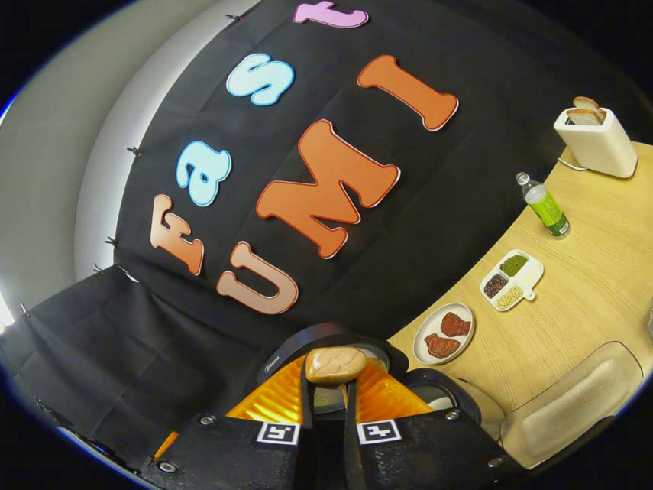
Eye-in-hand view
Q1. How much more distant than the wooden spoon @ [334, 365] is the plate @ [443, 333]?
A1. 476 mm.

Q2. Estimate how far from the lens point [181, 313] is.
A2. 1094 mm.

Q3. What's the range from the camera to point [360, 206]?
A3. 708 mm.

